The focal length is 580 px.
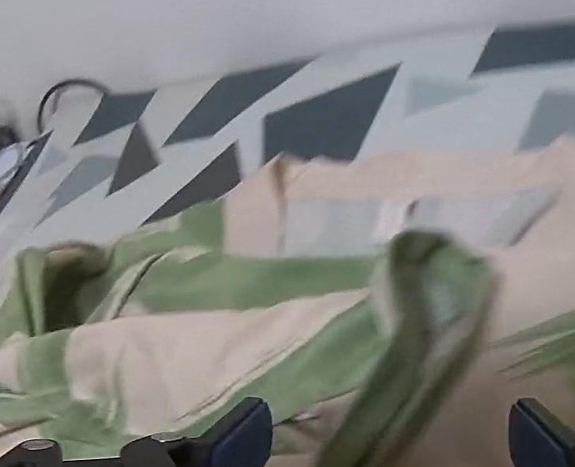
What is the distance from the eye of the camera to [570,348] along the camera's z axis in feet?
0.63

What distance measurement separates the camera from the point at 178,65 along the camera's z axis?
611 mm

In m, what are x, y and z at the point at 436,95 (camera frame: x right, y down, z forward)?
(0.098, -0.094, 0.382)

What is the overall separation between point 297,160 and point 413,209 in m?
0.10

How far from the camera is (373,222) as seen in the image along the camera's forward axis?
0.31 m

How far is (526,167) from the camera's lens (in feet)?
0.94

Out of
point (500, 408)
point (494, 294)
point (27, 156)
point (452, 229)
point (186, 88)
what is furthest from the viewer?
point (27, 156)

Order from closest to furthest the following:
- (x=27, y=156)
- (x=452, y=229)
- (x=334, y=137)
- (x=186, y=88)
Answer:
(x=452, y=229) → (x=334, y=137) → (x=186, y=88) → (x=27, y=156)

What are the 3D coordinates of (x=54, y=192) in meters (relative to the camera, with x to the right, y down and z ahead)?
(-0.235, -0.043, 0.558)

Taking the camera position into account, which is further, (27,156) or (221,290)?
(27,156)

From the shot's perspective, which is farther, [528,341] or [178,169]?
[178,169]

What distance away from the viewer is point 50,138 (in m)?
0.69

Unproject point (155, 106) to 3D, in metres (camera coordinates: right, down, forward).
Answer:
(-0.141, -0.133, 0.601)

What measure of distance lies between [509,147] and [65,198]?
39.8cm

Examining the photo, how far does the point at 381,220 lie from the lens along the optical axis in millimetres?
304

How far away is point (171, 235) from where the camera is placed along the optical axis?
37.0 cm

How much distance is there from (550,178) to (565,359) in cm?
11.3

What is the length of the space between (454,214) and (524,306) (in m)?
0.08

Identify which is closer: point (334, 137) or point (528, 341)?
point (528, 341)

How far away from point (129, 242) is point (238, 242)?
87 mm

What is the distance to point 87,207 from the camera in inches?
19.19

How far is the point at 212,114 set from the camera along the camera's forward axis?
510mm

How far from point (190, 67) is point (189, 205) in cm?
25.5
